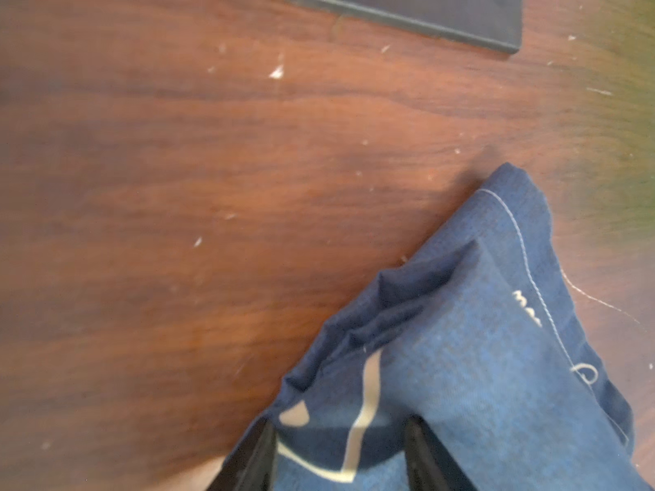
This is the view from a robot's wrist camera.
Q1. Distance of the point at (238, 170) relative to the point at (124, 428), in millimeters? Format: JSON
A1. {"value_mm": 79}

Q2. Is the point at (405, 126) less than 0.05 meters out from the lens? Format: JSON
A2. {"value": false}

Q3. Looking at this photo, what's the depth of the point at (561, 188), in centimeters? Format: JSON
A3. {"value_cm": 14.3}

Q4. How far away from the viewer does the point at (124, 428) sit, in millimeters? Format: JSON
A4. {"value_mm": 80}

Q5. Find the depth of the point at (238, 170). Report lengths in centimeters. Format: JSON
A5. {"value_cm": 8.7}

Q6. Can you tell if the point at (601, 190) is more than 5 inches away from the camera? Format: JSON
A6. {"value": true}

